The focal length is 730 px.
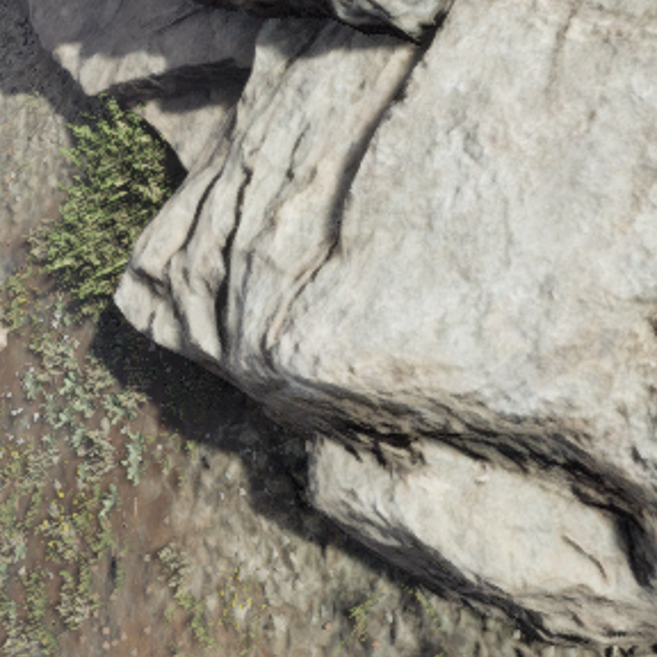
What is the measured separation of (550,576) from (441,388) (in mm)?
1406

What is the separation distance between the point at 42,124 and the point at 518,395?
25.2 ft

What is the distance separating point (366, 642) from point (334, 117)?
3926mm

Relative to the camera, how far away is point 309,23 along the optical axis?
541cm

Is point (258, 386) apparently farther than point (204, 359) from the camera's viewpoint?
No

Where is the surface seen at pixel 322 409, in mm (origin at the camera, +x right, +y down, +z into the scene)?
(-44, 471, 4875)

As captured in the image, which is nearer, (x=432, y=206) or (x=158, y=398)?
(x=432, y=206)

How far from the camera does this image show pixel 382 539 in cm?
534

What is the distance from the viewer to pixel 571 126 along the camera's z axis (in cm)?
395

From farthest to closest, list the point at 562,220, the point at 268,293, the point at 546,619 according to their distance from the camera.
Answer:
the point at 546,619, the point at 268,293, the point at 562,220

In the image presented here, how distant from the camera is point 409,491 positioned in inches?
197

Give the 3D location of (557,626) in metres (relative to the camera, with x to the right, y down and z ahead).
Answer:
(1.43, 1.80, 5.13)

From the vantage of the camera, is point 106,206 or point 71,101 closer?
point 106,206

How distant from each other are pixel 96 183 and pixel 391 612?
5121mm

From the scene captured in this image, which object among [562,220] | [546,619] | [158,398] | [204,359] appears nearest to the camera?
[562,220]

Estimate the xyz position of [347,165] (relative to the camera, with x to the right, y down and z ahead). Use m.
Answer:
(0.13, -1.14, 4.88)

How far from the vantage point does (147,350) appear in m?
7.68

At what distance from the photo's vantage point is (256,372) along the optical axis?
4925 mm

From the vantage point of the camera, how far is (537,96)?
405cm

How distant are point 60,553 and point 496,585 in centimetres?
484

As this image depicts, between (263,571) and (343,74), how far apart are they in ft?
13.6

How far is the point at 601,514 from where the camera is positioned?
4.68 metres

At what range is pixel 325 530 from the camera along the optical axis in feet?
20.9
